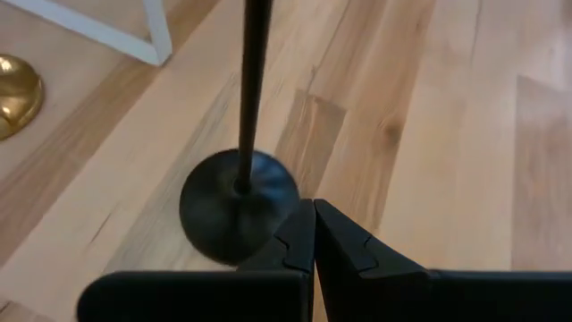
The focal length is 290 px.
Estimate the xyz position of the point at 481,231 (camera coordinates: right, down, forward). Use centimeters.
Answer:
(12.4, 4.3, 18.4)

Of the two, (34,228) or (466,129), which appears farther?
(466,129)

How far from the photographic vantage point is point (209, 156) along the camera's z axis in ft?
0.553

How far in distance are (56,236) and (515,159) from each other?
0.975 ft

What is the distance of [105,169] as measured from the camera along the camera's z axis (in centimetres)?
16.0

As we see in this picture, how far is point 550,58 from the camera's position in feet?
0.908

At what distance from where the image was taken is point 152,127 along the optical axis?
0.176 meters

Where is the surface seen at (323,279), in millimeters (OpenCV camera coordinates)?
(11, 35, 87)

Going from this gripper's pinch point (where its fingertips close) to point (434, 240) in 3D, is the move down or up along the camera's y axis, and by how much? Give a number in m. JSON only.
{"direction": "down", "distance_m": 0.027}

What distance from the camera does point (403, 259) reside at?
0.206 feet

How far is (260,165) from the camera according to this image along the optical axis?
0.536 ft

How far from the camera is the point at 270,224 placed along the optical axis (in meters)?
0.148

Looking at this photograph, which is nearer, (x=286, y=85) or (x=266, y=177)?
(x=266, y=177)

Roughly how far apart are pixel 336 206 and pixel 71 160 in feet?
0.501

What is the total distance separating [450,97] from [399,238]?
0.132 m

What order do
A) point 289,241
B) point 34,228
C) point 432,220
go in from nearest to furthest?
1. point 289,241
2. point 34,228
3. point 432,220

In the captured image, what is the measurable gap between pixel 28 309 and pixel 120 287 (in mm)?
142

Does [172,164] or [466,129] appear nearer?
[172,164]

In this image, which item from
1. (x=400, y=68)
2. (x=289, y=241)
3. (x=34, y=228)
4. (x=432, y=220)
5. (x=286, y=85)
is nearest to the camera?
(x=289, y=241)

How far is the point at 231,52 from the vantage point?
0.699 ft

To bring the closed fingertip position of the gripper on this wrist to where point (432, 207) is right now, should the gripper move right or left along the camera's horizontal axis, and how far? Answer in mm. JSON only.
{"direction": "right", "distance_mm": 82}

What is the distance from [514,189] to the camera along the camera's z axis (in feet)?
0.666

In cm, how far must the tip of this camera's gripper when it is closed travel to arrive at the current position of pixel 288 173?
6.6

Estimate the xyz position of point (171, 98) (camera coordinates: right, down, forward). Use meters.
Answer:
(-0.076, -0.042, 0.187)

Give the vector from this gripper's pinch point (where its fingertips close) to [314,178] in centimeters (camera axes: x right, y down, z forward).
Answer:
(0.6, -1.0, 7.1)

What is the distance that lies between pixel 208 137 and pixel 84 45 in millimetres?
110

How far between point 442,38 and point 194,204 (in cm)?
26.0
